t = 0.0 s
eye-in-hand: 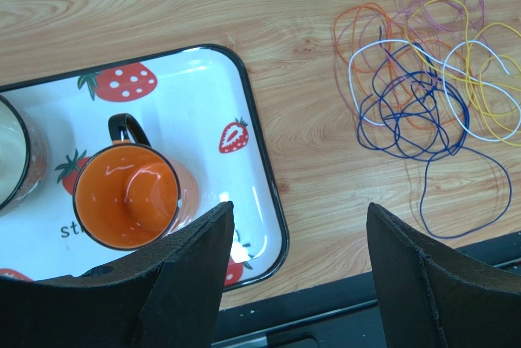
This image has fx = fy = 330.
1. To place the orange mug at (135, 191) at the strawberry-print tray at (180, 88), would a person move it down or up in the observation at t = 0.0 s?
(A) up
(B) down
(A)
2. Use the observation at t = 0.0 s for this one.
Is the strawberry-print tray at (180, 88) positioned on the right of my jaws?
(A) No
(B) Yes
(A)
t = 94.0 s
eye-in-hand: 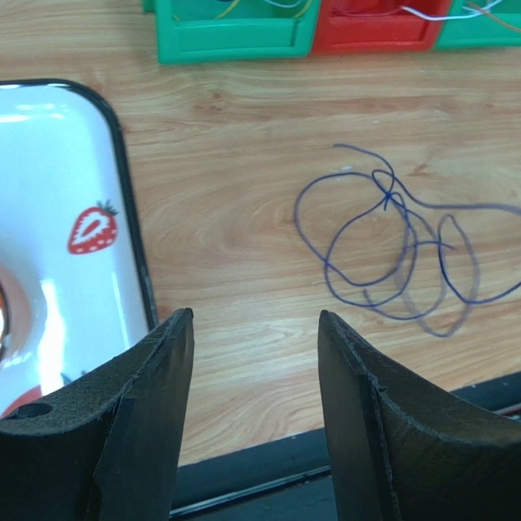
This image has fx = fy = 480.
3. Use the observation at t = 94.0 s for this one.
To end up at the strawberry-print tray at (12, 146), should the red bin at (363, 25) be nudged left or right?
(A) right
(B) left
(B)
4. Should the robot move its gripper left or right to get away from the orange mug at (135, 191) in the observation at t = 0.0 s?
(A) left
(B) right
(B)
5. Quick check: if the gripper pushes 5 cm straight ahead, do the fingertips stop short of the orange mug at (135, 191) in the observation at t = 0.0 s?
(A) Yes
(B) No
(A)
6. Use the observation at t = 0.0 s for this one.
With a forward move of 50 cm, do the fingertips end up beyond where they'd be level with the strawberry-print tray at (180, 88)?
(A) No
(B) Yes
(B)
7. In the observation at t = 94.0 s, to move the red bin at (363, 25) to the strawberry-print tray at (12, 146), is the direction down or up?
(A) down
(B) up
(A)
